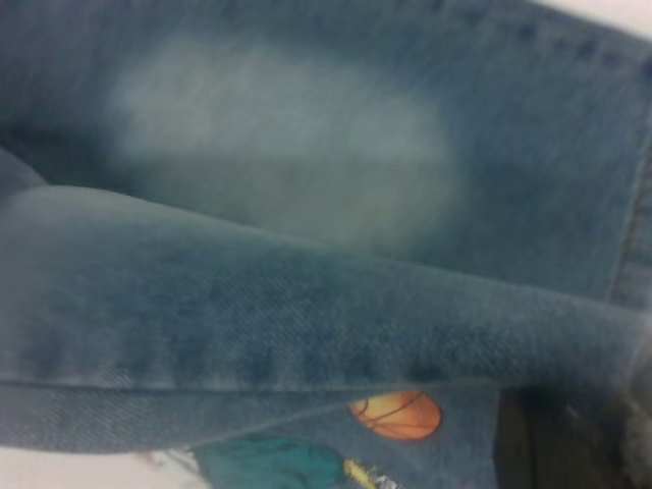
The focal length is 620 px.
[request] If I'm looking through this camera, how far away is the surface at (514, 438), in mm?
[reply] 101 mm
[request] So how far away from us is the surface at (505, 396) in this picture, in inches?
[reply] 4.5 in
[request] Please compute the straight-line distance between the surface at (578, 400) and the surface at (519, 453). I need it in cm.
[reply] 2.6 cm
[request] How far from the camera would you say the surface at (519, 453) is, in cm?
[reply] 9.6 cm
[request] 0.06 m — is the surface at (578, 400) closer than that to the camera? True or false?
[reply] False
